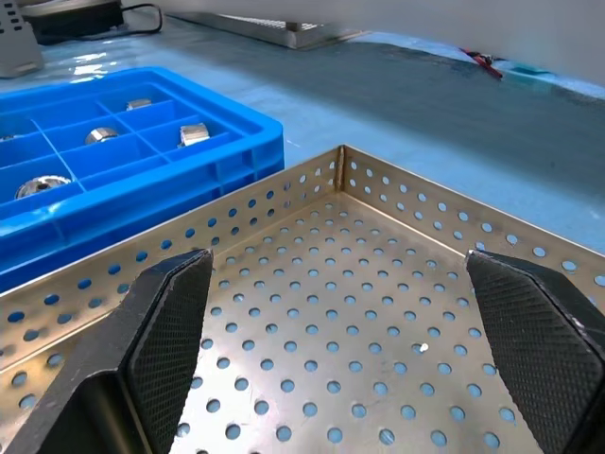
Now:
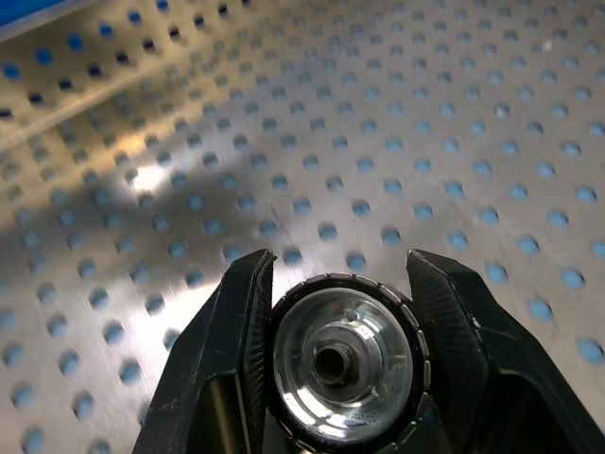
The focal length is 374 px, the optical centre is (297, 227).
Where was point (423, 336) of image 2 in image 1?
on the gripper
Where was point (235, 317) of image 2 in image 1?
on the gripper
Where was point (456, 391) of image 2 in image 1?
on the gripper
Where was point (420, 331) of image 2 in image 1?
on the gripper
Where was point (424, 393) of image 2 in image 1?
on the gripper
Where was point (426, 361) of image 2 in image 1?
on the gripper
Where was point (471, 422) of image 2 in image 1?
on the gripper
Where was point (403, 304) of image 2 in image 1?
on the gripper
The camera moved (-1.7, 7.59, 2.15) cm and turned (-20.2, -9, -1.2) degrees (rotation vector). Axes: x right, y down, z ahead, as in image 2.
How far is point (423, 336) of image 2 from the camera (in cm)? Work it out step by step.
Same point in image 1: it moves with the camera, so can't triangulate
Estimated depth ≈ 8.2 cm
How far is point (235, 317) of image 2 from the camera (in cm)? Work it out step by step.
Same point in image 1: it moves with the camera, so can't triangulate
Estimated depth ≈ 7.0 cm
